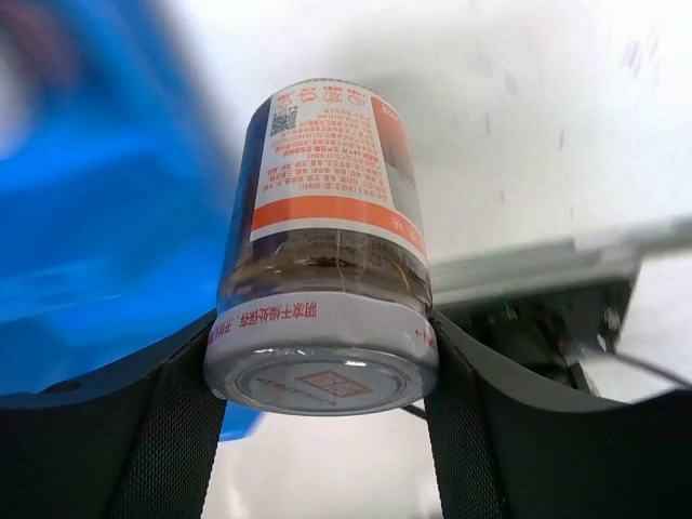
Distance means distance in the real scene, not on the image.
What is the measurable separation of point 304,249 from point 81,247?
5.94 inches

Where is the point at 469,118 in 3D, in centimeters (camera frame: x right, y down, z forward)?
(7.7, -9.2, 26.2)

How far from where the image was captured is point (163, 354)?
97 mm

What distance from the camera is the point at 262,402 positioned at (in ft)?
0.388

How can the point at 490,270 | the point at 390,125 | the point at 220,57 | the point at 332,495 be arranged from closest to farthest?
the point at 390,125 < the point at 220,57 < the point at 490,270 < the point at 332,495

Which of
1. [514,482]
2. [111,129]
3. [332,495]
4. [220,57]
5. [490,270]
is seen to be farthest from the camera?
[332,495]

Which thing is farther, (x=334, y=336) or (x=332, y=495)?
(x=332, y=495)

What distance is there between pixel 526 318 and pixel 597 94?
173 millimetres

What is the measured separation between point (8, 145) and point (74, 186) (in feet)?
0.157

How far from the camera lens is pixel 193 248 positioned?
1.050 ft

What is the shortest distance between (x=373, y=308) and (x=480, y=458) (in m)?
0.037

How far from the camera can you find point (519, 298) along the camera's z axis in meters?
0.356

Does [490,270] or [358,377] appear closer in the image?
[358,377]

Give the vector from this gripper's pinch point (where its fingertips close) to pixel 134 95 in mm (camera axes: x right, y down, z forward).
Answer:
(-93, -96, 47)

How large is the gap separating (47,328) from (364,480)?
1.435 ft

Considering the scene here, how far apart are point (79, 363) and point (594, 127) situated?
1.455 feet

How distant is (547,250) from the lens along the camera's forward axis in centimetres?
33.1

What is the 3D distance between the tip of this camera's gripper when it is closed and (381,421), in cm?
37.4

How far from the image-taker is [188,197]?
21.9 centimetres

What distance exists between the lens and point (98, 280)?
194 mm

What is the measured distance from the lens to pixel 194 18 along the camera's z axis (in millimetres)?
224

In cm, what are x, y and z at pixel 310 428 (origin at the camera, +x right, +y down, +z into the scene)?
(-4.1, 18.9, 49.1)

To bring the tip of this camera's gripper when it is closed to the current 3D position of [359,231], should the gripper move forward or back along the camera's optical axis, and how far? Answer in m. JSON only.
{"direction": "back", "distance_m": 0.042}

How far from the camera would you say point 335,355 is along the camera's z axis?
9.0 cm

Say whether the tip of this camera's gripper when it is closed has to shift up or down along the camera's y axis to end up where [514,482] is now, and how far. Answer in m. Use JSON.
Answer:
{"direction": "down", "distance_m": 0.017}

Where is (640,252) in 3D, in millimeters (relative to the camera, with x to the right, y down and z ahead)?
(233, -11, 331)

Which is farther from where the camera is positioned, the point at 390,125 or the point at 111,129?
the point at 111,129
